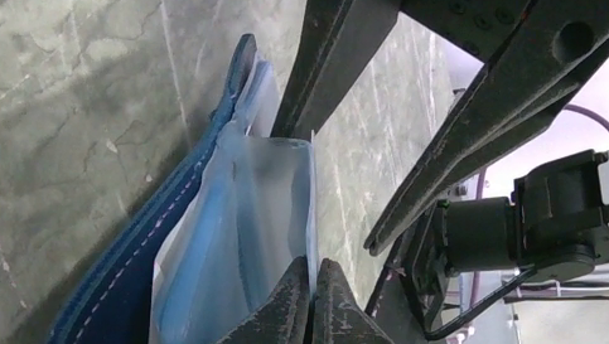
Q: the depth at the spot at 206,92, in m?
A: 0.220 metres.
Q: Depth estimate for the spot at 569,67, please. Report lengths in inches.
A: 4.9 inches.
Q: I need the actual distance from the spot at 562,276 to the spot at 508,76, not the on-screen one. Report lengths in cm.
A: 32.2 centimetres.
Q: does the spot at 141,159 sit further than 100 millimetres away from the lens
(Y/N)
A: Y.
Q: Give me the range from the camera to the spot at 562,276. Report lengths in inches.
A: 15.7 inches.
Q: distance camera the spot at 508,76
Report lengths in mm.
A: 131 millimetres.
